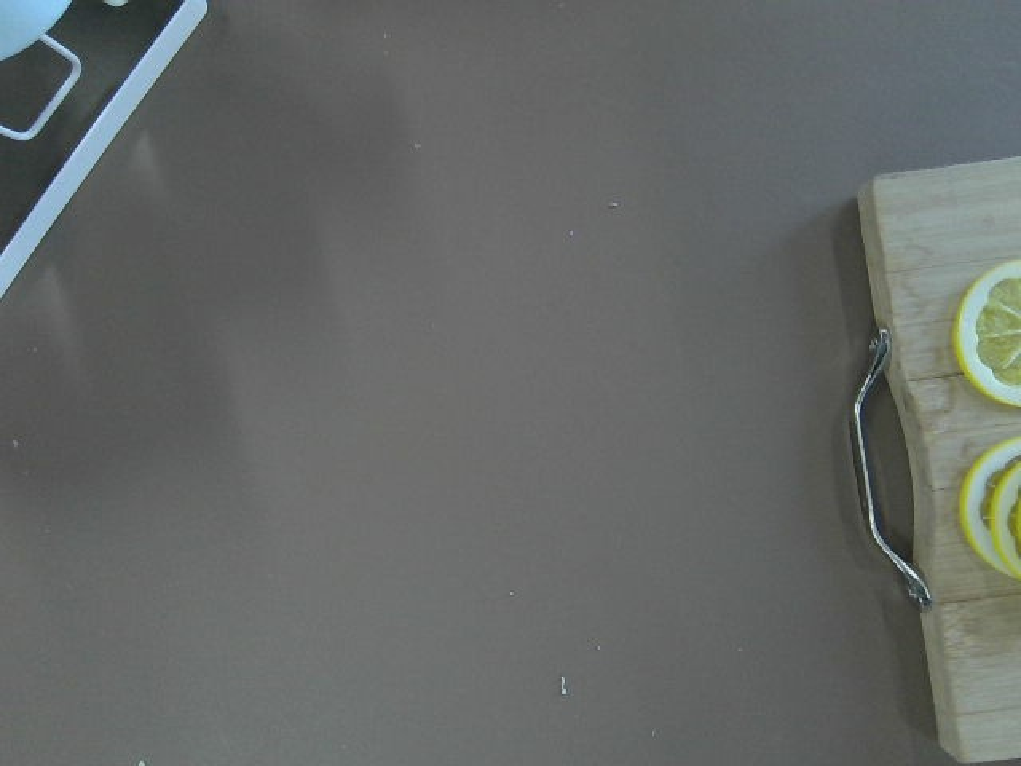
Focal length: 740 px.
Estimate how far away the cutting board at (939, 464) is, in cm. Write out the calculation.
Real span ≈ 23.5 cm
Edge pixels: (939, 169), (939, 736)
Apparent span = 736 - 169 = 567 px
Distance from the camera = focal length * real span / apparent span = 740 * 23.5 / 567 = 30.7 cm
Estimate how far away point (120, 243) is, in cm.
34.0
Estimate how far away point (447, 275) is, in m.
0.331
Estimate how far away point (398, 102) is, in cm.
33.6
